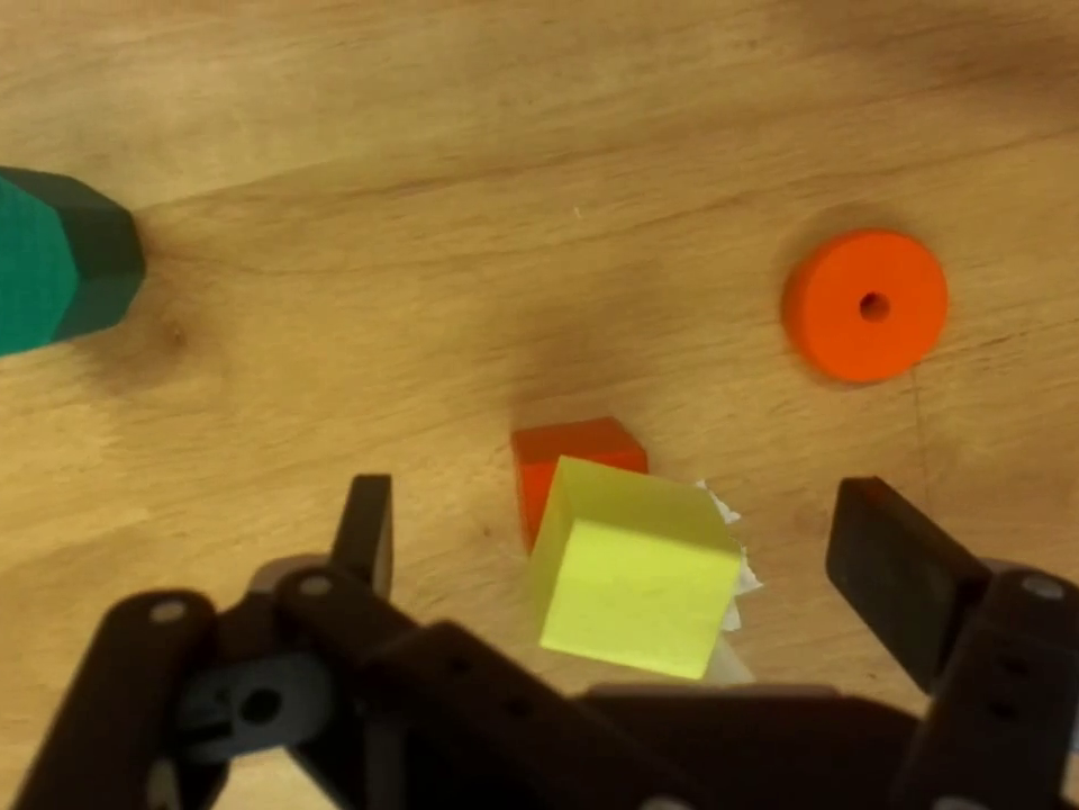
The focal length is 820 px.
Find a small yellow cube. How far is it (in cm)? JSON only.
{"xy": [640, 573], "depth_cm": 15.3}
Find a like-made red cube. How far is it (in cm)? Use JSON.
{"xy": [544, 468], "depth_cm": 18.3}
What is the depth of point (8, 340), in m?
0.169
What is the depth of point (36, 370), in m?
0.208
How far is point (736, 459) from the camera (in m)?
0.217
